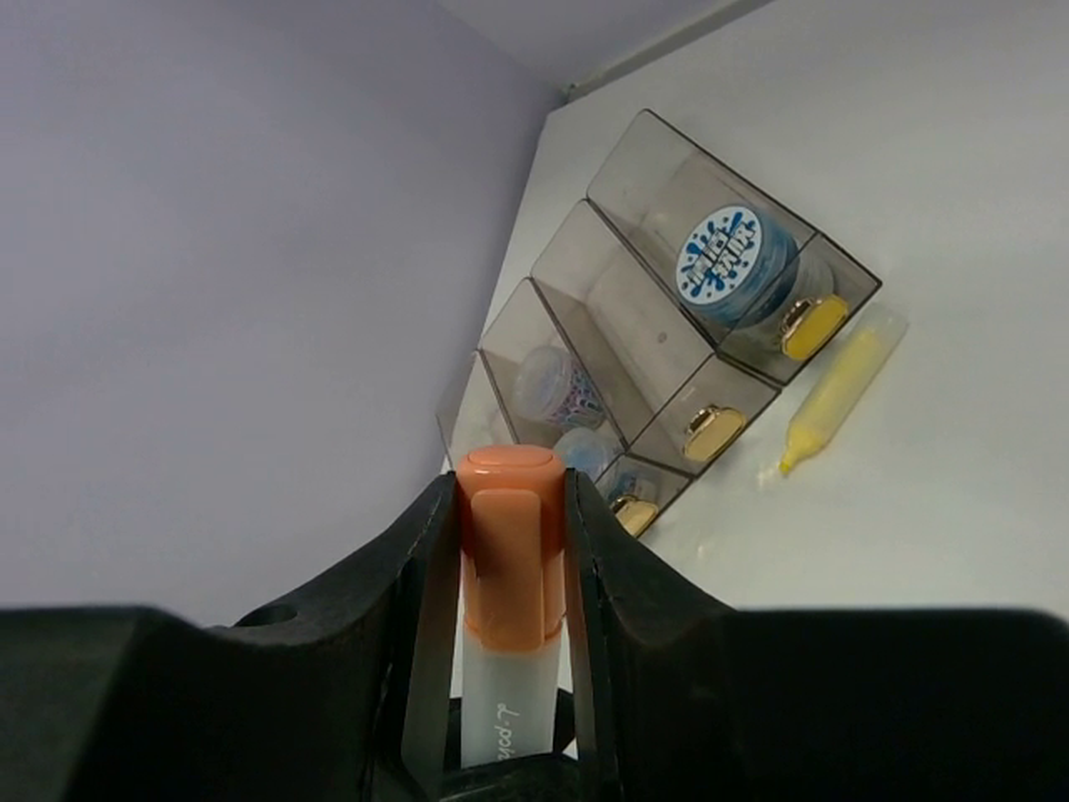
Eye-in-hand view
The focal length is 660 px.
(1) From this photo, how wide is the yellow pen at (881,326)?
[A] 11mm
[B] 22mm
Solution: [B] 22mm
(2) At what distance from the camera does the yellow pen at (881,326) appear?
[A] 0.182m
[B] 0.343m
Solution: [B] 0.343m
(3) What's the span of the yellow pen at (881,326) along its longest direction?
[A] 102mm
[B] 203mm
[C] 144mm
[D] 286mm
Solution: [A] 102mm
